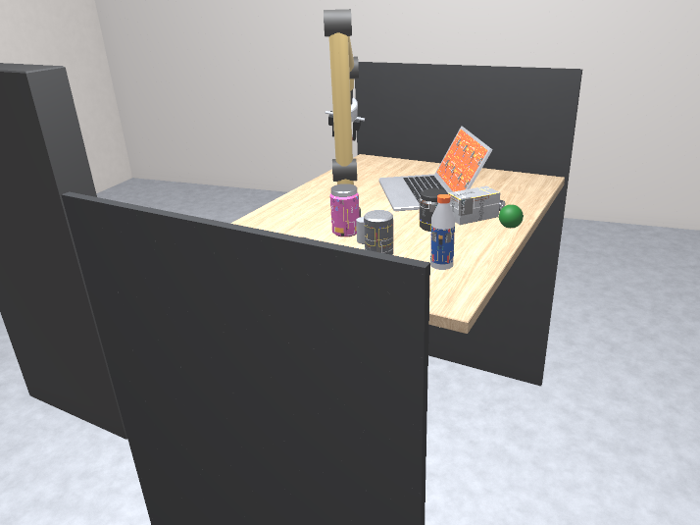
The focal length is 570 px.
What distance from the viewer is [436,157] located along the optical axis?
7.154 ft

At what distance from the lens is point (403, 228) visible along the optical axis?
1.624 meters

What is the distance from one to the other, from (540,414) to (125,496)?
1.534 m

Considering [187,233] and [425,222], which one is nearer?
[187,233]

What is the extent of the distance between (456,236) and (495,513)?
0.925 metres

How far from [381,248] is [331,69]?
489 mm

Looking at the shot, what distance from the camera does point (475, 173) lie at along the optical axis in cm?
172.4

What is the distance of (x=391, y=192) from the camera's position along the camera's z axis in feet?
6.113

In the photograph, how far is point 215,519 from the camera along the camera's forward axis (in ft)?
4.836

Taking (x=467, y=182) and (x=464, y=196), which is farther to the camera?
(x=467, y=182)

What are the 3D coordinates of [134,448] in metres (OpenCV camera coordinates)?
(-0.569, 0.493, 1.532)

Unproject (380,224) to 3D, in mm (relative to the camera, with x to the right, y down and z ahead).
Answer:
(76, -94, 1398)

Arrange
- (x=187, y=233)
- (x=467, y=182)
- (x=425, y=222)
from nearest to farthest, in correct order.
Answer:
(x=187, y=233) < (x=425, y=222) < (x=467, y=182)

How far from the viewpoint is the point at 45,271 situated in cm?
198.5

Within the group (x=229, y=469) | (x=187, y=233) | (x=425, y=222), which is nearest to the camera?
(x=187, y=233)

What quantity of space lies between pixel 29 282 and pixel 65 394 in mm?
507

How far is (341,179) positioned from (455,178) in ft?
1.416

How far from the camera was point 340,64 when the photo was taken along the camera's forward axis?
57.68 inches

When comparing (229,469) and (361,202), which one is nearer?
(229,469)

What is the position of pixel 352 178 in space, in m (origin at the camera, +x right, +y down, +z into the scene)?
(0.007, -0.239, 1.617)

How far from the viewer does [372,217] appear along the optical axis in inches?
55.58

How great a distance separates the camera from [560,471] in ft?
6.425

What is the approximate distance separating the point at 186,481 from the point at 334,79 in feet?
3.602
